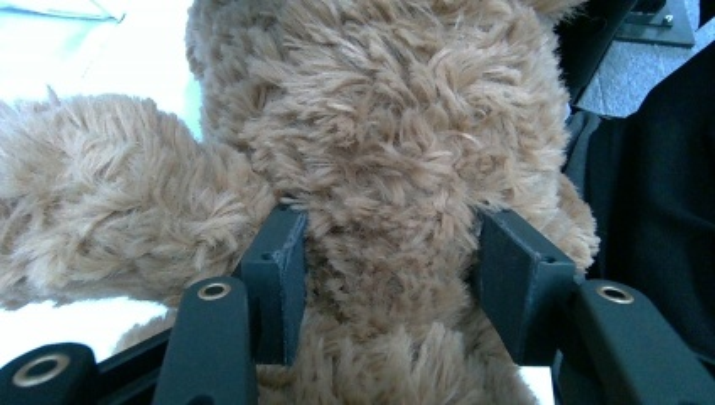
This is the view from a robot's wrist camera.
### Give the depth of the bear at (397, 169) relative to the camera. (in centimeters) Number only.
9.2

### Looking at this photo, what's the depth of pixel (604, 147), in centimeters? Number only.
31.4

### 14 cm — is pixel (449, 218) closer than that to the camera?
Yes

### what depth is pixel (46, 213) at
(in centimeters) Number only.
8.9

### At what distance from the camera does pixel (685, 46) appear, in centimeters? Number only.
108.8

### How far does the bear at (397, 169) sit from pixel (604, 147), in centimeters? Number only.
30.4

